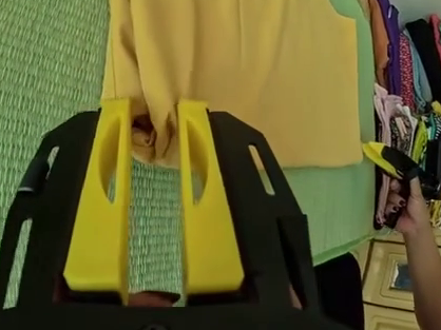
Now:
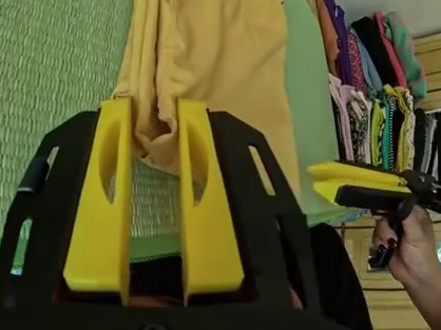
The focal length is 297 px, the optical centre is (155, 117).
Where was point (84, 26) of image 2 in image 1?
[44, 93]
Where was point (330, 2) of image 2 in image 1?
[384, 1]
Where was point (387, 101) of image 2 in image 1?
[434, 121]
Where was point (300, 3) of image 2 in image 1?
[348, 2]
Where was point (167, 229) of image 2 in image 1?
hidden
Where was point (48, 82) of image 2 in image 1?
out of view
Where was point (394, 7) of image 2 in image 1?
out of view
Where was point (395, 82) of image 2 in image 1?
out of view
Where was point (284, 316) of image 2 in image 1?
on the gripper
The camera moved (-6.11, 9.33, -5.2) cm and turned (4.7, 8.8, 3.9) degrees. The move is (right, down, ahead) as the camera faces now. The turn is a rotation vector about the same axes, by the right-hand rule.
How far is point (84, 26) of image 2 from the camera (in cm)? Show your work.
Same point in image 1: (44, 93)
Lens distortion: too large to triangulate
Depth ≈ 27.4 cm
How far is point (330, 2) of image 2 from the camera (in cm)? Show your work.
Same point in image 1: (384, 1)
Lens distortion: too large to triangulate
Depth ≈ 141.7 cm
